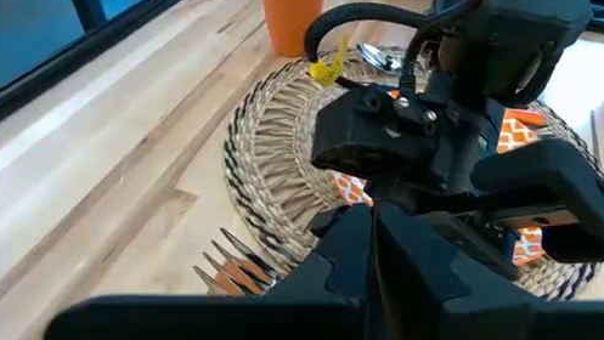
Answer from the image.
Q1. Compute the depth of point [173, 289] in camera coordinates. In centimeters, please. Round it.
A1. The camera is 29 centimeters from point [173, 289].

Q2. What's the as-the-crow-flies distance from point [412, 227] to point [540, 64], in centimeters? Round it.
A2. They're about 16 centimeters apart.

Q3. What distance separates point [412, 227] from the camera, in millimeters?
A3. 86 millimeters or so.

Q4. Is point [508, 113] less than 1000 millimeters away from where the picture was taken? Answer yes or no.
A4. yes

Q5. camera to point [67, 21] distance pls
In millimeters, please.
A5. The depth is 2319 millimeters.

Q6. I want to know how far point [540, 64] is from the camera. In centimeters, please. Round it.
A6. It's roughly 20 centimeters from the lens.

